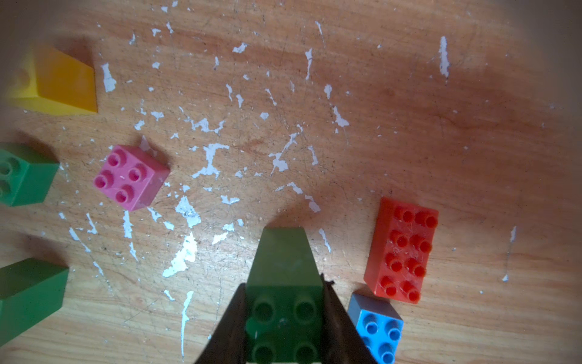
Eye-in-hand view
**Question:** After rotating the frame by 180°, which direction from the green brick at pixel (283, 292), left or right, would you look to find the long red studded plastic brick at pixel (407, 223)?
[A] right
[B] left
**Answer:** B

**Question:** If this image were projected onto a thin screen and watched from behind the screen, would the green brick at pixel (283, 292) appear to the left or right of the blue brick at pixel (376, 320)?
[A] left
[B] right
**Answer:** B

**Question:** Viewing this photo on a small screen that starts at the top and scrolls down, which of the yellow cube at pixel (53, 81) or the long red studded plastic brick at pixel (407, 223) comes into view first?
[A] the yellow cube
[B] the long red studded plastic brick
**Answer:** A

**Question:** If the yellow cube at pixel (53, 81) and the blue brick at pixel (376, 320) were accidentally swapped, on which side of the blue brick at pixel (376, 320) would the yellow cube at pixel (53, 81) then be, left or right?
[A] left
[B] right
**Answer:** B

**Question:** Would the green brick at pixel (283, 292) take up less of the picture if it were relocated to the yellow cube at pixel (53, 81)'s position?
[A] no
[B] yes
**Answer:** B

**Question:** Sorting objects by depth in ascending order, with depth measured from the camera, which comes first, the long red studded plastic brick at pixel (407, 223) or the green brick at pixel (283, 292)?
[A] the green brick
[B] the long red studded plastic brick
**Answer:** A

